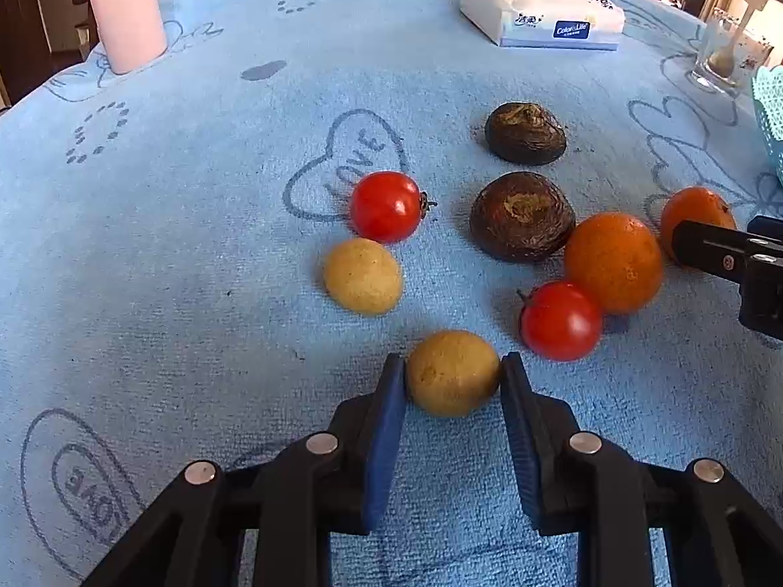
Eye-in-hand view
- A hand sweeping in sideways from the right side of the frame would come level with which one first, the small tan round fruit located at <451, 373> or the orange located at <611, 255>?
A) the orange B) the small tan round fruit
- A) the orange
- Would cropping away the left half of the photo leave the dark brown fruit located at <522, 215> in it?
A) no B) yes
- B) yes
- When a scanner sweeps this picture from top to bottom, does it reach the dark brown fruit located at <522, 215> earlier than the small tan round fruit located at <451, 373>?
A) yes B) no
- A) yes
- If the small tan round fruit located at <451, 373> were moved to the other side of the orange located at <611, 255>, which way would it travel in the picture, left or right?
A) right B) left
- A) right
